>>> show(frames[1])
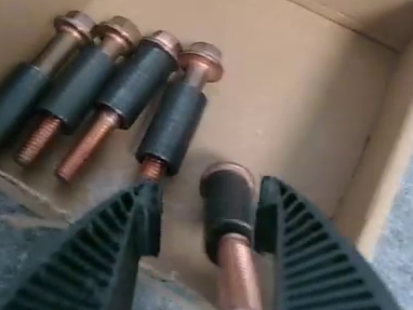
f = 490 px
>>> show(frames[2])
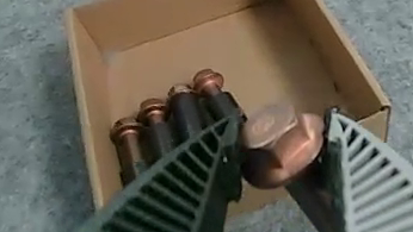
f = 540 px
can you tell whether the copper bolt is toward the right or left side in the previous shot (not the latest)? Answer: left
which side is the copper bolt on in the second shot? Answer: right
